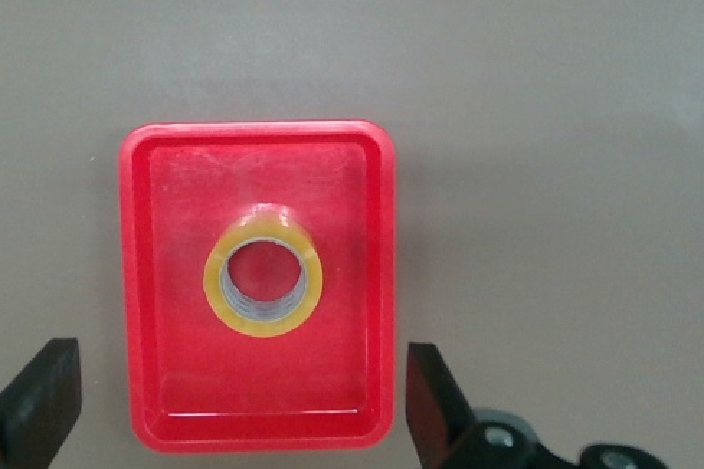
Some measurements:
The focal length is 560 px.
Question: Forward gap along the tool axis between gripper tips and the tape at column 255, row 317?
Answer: Roughly 0.356 meters.

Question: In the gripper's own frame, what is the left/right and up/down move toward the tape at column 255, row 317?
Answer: 0.015 meters left, then 0.139 meters down.

